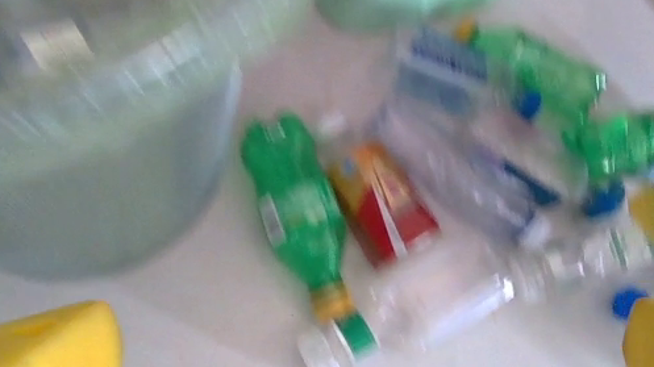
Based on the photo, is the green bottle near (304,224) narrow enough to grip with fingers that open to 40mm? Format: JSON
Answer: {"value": false}
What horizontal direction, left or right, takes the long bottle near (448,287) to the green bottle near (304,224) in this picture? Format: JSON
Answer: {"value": "left"}
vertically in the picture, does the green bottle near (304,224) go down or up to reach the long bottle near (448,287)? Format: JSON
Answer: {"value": "down"}
